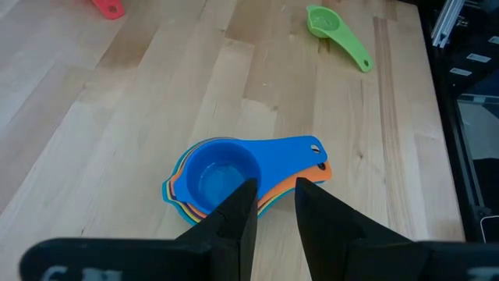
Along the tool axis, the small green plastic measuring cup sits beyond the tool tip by 330 mm.
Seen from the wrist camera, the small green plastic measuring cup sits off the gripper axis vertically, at 95 mm up.
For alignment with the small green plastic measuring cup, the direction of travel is right.
